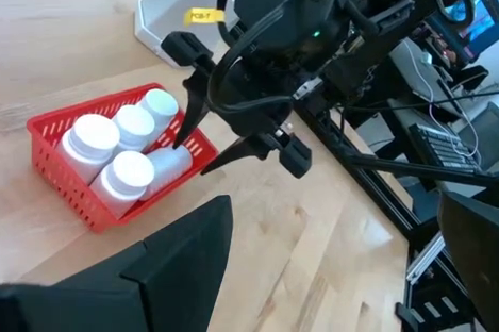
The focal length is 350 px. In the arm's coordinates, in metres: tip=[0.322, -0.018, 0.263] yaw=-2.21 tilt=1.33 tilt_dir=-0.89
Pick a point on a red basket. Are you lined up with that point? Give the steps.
Red basket: pixel (49, 125)
Where the gripper would land if lowered straight down: below the image
Gap right in the image ≈ -0.096 m
Gap up in the image ≈ 0.161 m
Image right, in the arm's axes = (cos(yaw), sin(yaw)) = (cos(-2.21), sin(-2.21)) = (-0.597, -0.803)
Image up, in the arm's axes = (-sin(yaw), cos(yaw)) = (0.803, -0.597)
Move = gap right * image right + gap up * image up = -0.096 * (-0.597, -0.803) + 0.161 * (0.803, -0.597) = (0.187, -0.019) m
Goal = tip + move = (0.322, -0.018) + (0.187, -0.019) = (0.509, -0.037) m
Distance to move = sqrt(0.187^2 + (-0.019)^2) = 0.188 m
Lined up (within 0.02 m)? 0.188 >= 0.02, so no
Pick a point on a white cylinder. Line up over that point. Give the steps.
White cylinder: pixel (89, 140)
Where the gripper would land if lowered straight down: below the image
Gap right in the image ≈ -0.064 m
Gap up in the image ≈ 0.149 m
Image right, in the arm's axes = (cos(yaw), sin(yaw)) = (cos(-2.21), sin(-2.21)) = (-0.597, -0.803)
Image up, in the arm's axes = (-sin(yaw), cos(yaw)) = (0.803, -0.597)
Move = gap right * image right + gap up * image up = -0.064 * (-0.597, -0.803) + 0.149 * (0.803, -0.597) = (0.158, -0.038) m
Goal = tip + move = (0.322, -0.018) + (0.158, -0.038) = (0.480, -0.056) m
Distance to move = sqrt(0.158^2 + (-0.038)^2) = 0.163 m
Lined up already (within 0.02 m)? 0.163 >= 0.02, so no
